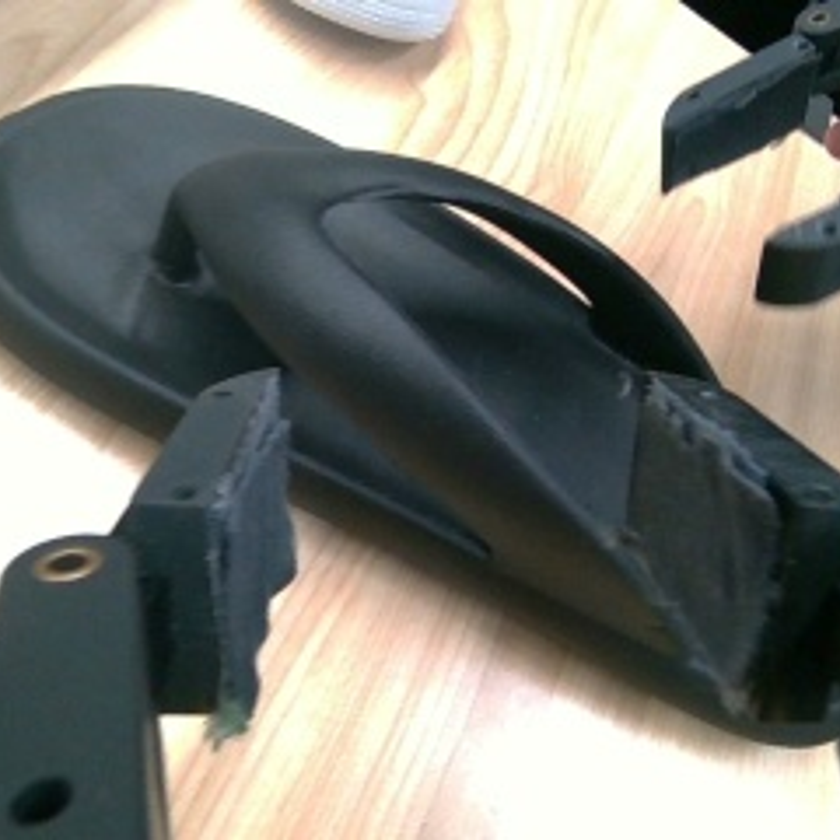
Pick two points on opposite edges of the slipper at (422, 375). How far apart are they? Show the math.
True size: about 8.9 cm
Edge pixels: (361, 497), (513, 198)
Size in the image = sqrt((513 - 361)^2 + (497 - 198)^2) = 335 px
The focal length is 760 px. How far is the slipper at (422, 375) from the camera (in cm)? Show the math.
Distance from the camera = focal length * true size / size in the image = 760 * 8.9 / 335 = 20.2 cm
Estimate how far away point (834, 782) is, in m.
0.224
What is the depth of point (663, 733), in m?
0.210
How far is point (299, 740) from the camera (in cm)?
17.4
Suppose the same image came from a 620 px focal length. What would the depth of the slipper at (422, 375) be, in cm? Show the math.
Distance from the camera = focal length * true size / size in the image = 620 * 8.9 / 335 = 16.5 cm
